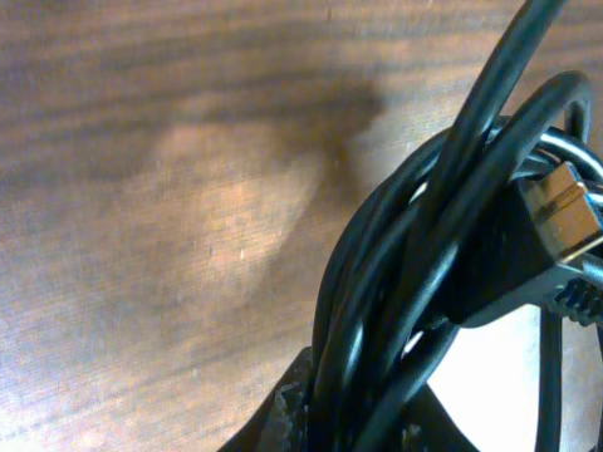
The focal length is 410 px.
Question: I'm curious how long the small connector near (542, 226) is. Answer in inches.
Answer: 1.4

